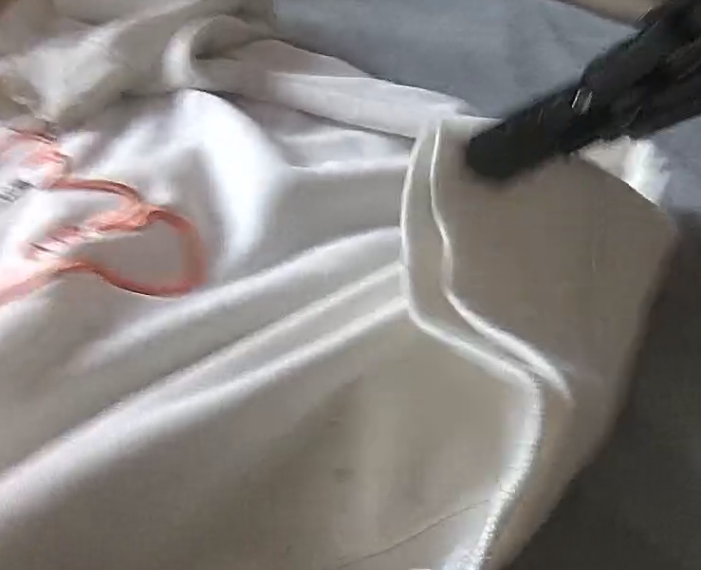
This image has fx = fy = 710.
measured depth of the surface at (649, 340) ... 25cm.
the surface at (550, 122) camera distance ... 19cm.
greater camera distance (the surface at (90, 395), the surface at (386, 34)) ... The surface at (386, 34).
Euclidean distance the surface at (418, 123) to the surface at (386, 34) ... 16cm.
